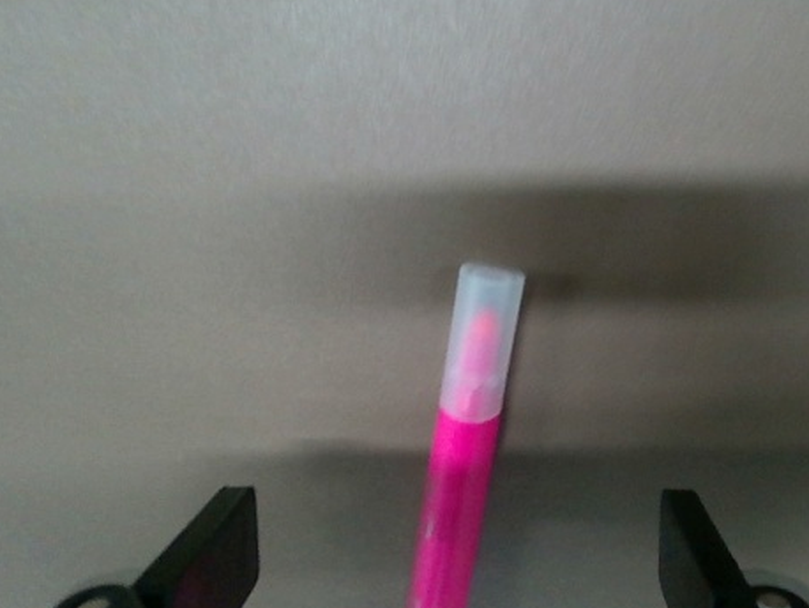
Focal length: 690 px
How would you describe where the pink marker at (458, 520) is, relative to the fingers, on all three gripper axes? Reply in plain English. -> Roughly 0.001 m left, 0.005 m down and 0.003 m forward.
